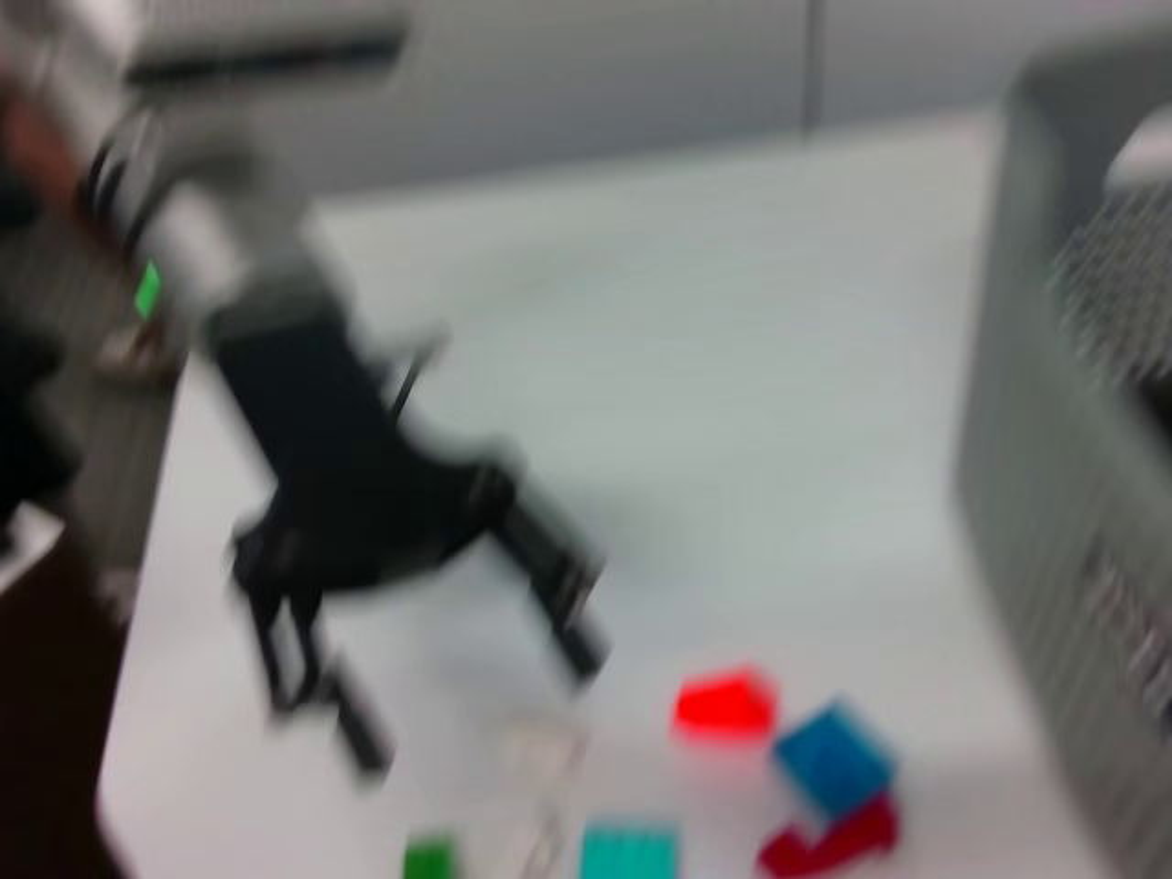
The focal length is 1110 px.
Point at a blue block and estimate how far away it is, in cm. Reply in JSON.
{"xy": [839, 768], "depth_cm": 39.6}
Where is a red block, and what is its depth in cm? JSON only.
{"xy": [735, 704], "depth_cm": 42.8}
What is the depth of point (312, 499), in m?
0.342
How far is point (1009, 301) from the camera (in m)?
0.338
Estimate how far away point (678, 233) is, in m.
0.660
